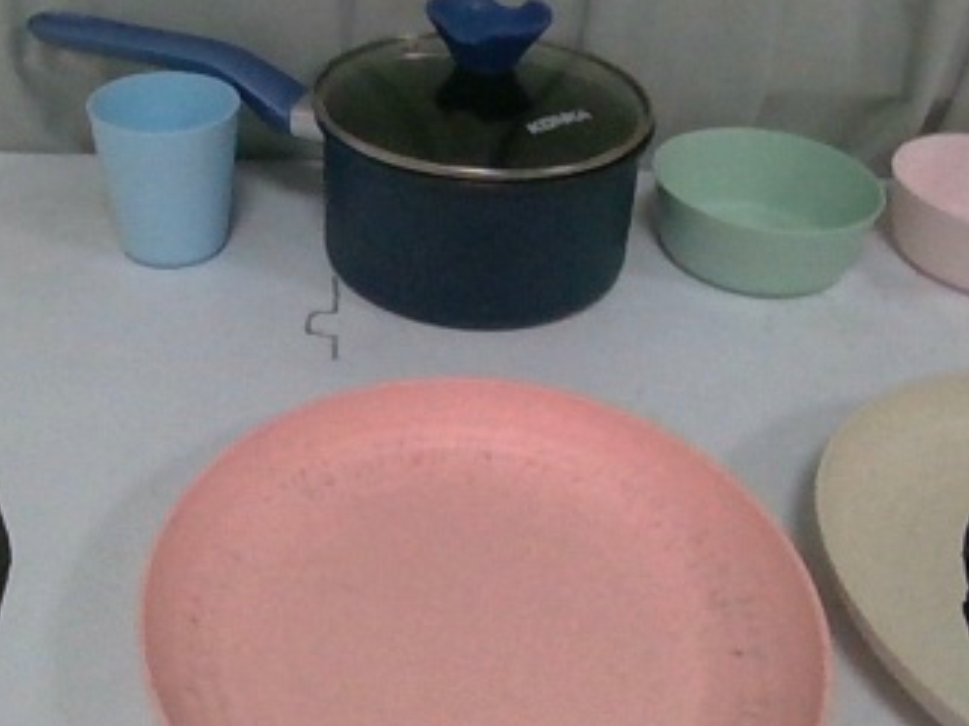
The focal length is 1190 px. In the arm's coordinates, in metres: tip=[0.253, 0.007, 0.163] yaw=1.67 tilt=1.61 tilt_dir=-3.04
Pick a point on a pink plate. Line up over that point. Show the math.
Pink plate: pixel (487, 638)
Going straight down, the gripper lands: below the image
Gap right in the image ≈ 0.049 m
Gap up in the image ≈ 0.226 m
Image right, in the arm's axes = (cos(yaw), sin(yaw)) = (cos(1.67), sin(1.67)) = (-0.099, 0.995)
Image up, in the arm's axes = (-sin(yaw), cos(yaw)) = (-0.995, -0.099)
Move = gap right × image right + gap up × image up = 0.049 × (-0.099, 0.995) + 0.226 × (-0.995, -0.099) = (-0.230, 0.026) m
Target = tip + move = (0.253, 0.007) + (-0.230, 0.026) = (0.023, 0.033) m
Distance to move = √((-0.230)² + 0.026²) = 0.231 m
Already lined up (within 0.02 m)? 0.231 ≥ 0.02, so no
